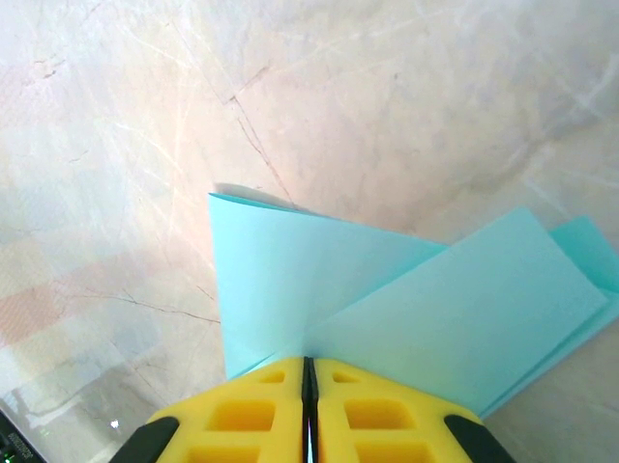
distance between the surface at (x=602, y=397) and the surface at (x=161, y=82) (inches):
4
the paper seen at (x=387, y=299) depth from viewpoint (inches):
3
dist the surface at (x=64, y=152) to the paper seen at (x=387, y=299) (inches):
5
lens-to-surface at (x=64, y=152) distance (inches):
5
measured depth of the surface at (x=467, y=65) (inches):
2
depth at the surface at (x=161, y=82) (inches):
4
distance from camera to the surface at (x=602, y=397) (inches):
2
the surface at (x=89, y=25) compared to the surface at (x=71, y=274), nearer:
surface at (x=89, y=25)
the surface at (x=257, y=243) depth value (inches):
3
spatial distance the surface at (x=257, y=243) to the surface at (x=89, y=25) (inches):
3
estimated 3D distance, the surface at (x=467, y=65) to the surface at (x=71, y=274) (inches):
7
